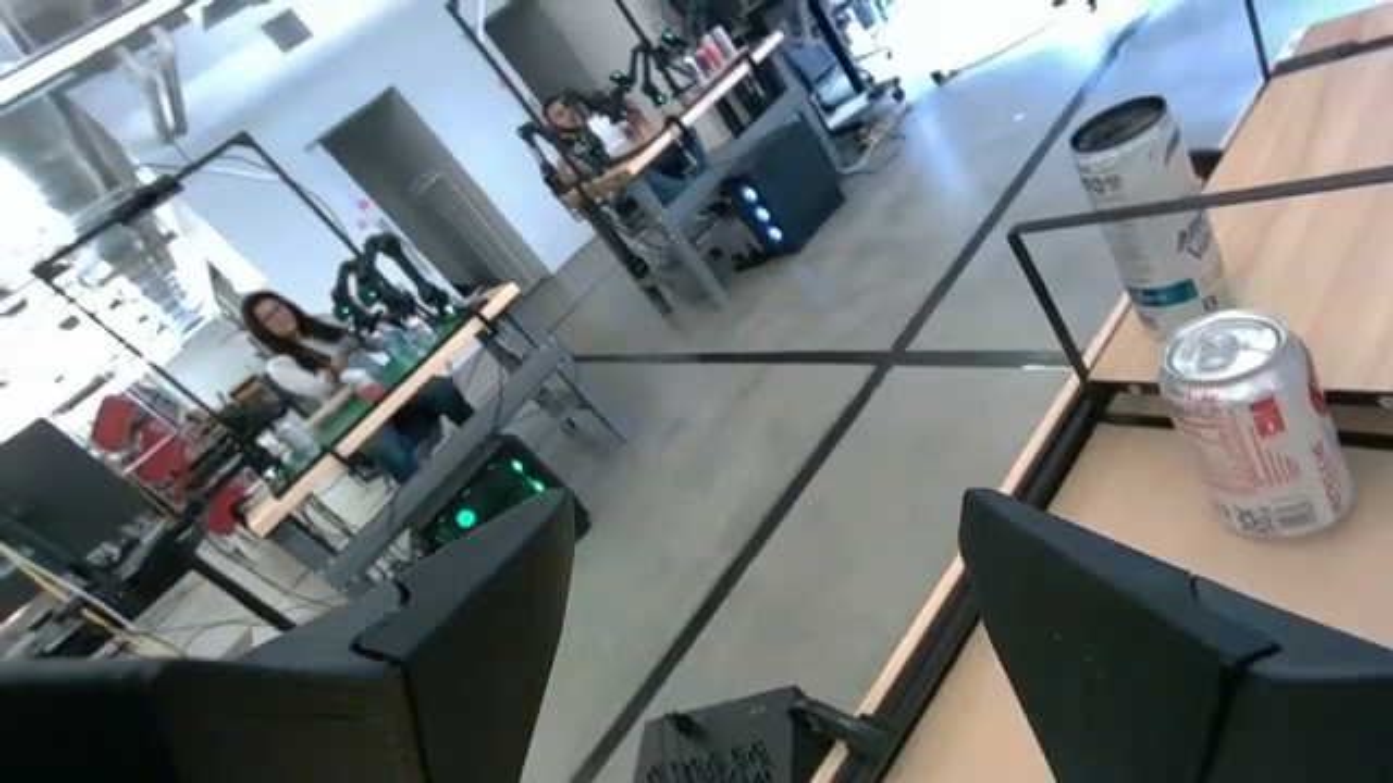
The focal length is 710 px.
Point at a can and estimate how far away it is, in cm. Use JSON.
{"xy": [1241, 388], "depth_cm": 36.2}
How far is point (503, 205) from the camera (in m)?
4.883
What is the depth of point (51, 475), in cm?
218.1
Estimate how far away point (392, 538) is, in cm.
247.2
